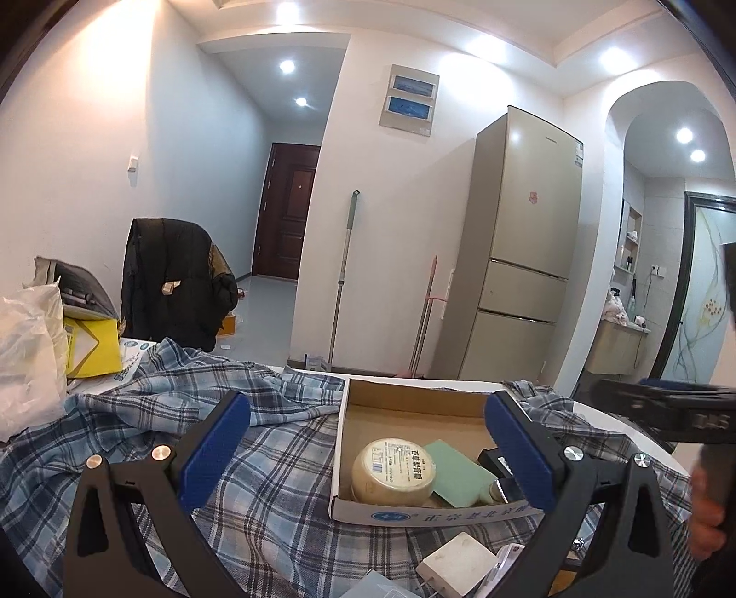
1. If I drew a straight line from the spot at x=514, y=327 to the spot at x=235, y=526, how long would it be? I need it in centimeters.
Around 145.7 cm.
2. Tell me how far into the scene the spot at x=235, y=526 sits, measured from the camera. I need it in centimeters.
15.0 cm or so.
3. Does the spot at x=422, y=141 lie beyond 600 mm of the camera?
Yep.
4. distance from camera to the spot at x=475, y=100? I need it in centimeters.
That's 141.8 cm.
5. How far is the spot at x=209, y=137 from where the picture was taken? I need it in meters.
About 2.052 m.
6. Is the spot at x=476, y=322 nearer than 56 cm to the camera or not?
Nope.
